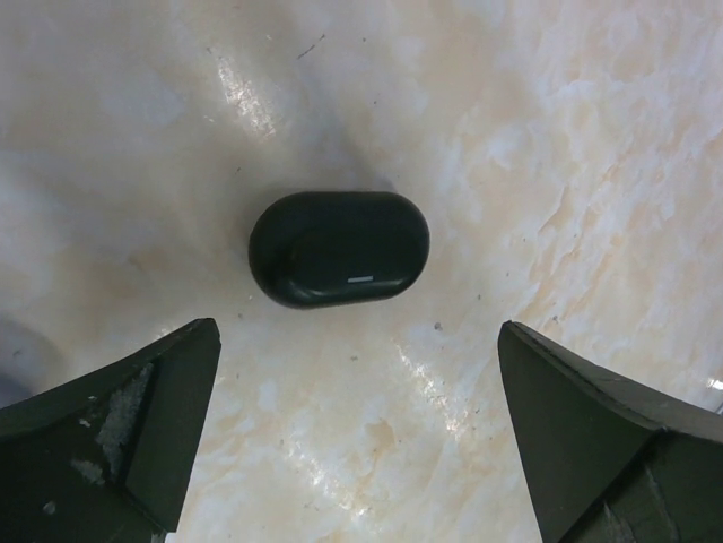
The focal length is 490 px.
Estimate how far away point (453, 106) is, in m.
0.192
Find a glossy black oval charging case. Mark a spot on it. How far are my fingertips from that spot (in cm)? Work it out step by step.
Where the fingertips would meet: at (354, 335), depth: about 14.9 cm
Glossy black oval charging case: at (338, 249), depth: about 15.6 cm
Forward = object depth - fingertip depth = 15.6 - 14.9 = 0.7 cm
Right of the fingertips: about -0.5 cm
Down from the fingertips: about -2.6 cm
Distance = sqrt(forward^2 + right^2 + down^2) = sqrt(0.7^2 + (-0.5)^2 + (-2.6)^2) = 2.7 cm
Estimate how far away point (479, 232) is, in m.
0.219
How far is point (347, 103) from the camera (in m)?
0.169
